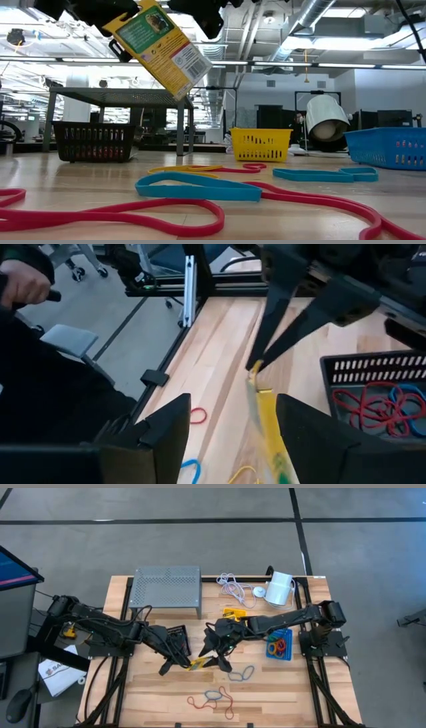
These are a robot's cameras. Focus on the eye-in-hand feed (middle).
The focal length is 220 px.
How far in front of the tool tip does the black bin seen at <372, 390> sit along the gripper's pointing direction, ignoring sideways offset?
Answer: Approximately 16.5 cm
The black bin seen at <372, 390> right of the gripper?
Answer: Yes
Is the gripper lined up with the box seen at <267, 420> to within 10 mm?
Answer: No
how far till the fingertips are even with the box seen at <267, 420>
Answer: Approximately 1.0 cm
